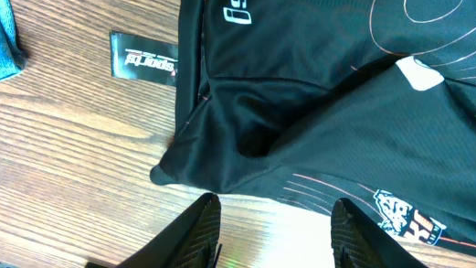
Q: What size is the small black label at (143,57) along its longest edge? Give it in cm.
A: About 4.4 centimeters.
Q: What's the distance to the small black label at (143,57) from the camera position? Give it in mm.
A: About 189 millimeters.
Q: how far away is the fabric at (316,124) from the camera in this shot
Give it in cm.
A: About 17.6 centimeters.
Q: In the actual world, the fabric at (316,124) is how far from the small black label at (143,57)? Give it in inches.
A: About 4.6 inches.
